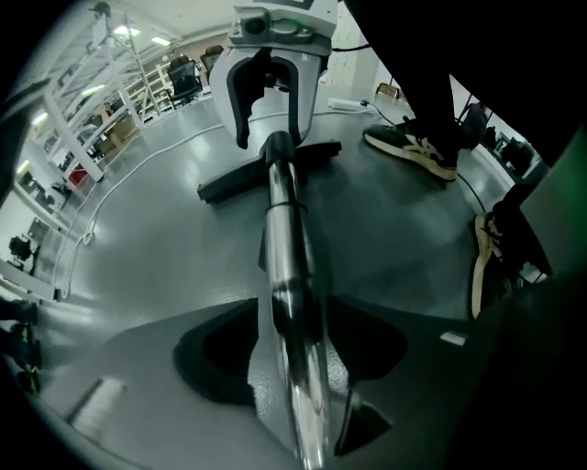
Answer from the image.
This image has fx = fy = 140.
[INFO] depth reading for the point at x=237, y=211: 8.3 inches
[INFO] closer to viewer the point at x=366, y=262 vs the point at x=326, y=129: the point at x=366, y=262
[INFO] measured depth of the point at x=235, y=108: 3.7 inches
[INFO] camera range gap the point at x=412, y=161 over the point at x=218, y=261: 5.3 inches
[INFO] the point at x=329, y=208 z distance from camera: 8.5 inches
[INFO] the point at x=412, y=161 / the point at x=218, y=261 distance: 21.0 inches
